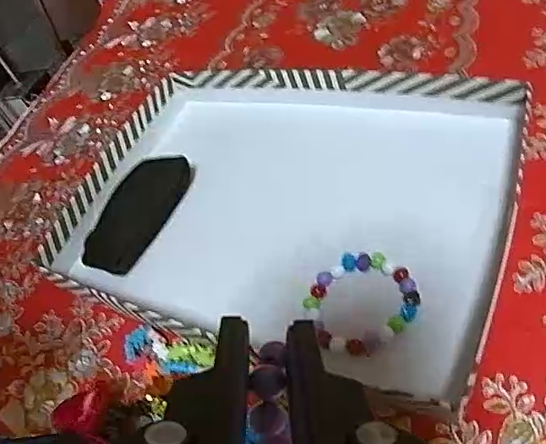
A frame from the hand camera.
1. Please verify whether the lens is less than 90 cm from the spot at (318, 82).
Yes.
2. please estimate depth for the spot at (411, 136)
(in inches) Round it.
Approximately 15 in.
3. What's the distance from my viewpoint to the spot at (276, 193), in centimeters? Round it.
Approximately 38 cm.
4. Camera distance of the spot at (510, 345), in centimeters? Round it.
Approximately 26 cm.
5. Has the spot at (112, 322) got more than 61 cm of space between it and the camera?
No.
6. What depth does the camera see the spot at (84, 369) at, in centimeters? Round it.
Approximately 35 cm.
